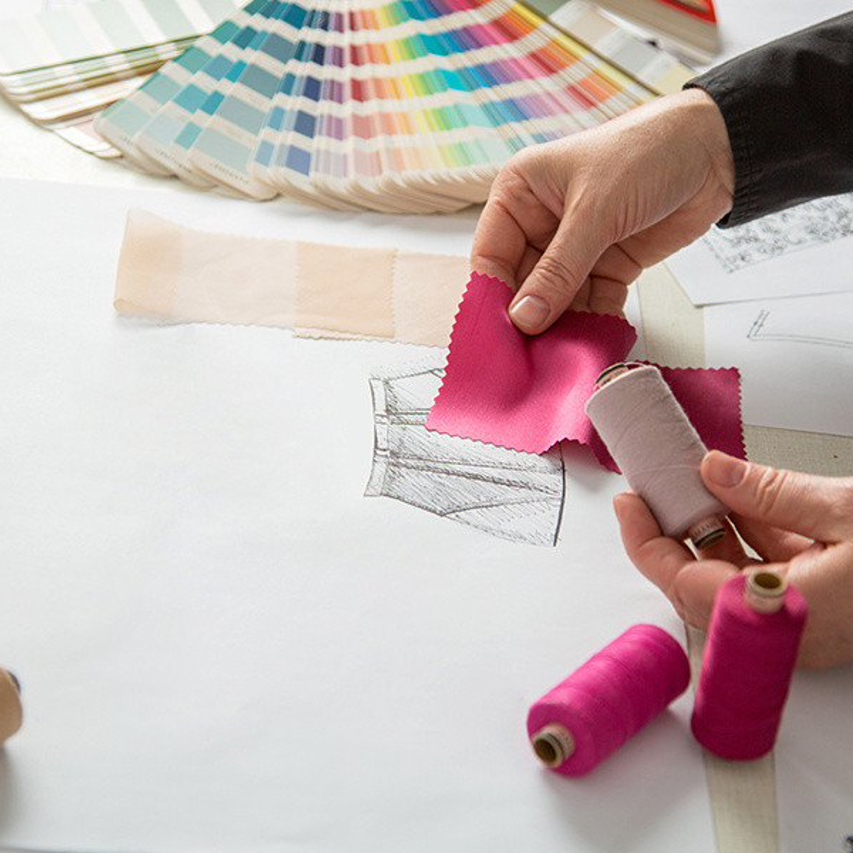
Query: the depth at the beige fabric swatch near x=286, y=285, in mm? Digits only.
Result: 694
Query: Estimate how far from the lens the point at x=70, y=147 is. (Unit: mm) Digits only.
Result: 756
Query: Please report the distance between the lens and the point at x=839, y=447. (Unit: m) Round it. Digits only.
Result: 0.66
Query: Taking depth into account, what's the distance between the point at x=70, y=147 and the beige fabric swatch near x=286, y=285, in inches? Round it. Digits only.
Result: 6
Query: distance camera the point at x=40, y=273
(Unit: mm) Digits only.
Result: 676
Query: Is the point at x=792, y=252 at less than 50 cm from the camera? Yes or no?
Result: no
